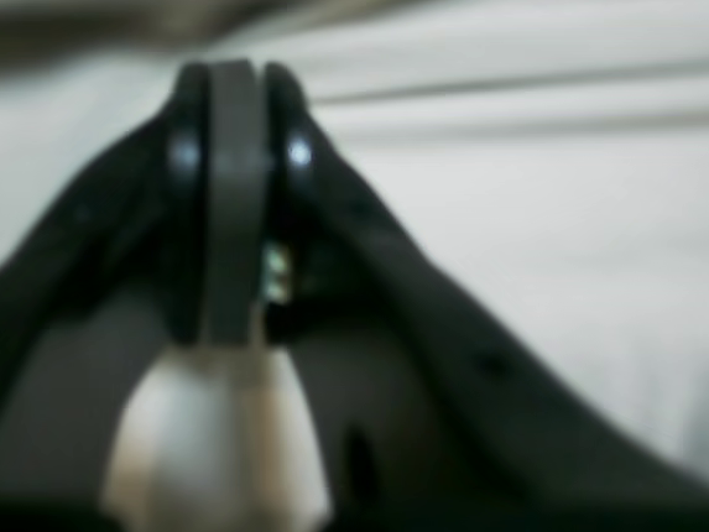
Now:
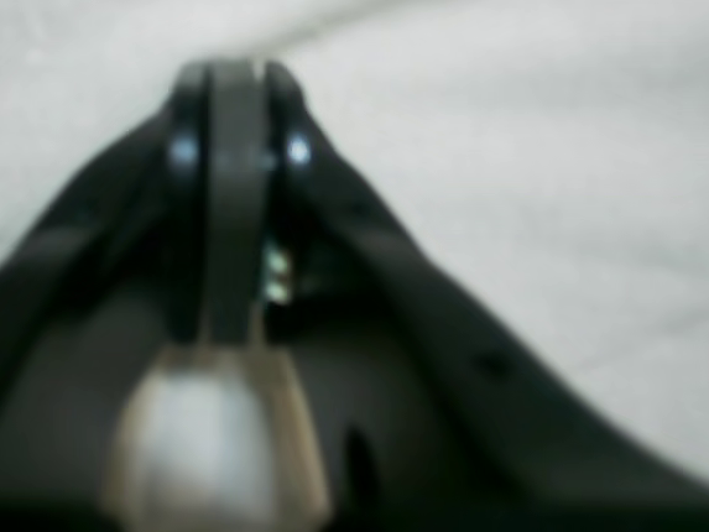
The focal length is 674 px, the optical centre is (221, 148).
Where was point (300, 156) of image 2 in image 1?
on the gripper
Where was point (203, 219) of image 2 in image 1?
on the gripper
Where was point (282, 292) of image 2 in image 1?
on the gripper
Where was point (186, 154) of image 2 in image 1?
on the gripper
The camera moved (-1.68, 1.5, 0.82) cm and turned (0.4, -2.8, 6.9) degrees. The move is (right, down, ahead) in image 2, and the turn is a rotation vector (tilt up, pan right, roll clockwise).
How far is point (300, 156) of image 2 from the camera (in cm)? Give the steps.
In image 1: it moves with the camera, so can't triangulate
Depth by eye ~ 9.4 cm
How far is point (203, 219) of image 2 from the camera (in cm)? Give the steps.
In image 1: it moves with the camera, so can't triangulate
Depth by eye ~ 9.6 cm
